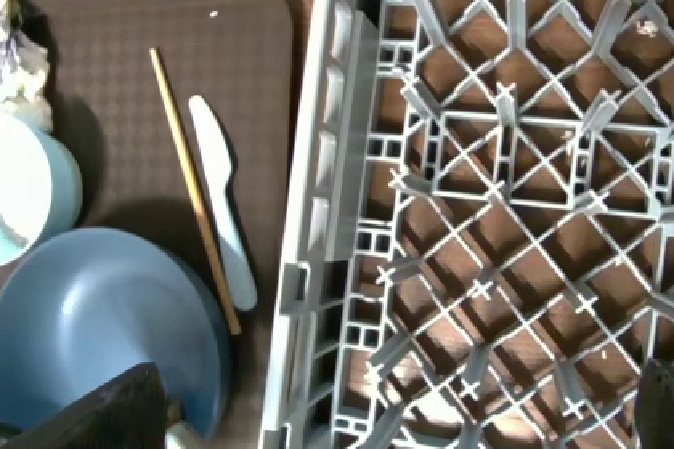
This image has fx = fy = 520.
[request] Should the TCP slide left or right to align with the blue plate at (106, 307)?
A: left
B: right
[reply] A: left
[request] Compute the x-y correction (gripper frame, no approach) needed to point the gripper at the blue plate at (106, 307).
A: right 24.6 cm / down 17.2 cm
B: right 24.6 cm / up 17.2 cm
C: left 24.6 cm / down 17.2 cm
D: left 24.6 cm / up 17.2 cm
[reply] C: left 24.6 cm / down 17.2 cm
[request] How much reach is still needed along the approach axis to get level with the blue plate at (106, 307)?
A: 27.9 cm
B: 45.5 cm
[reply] A: 27.9 cm
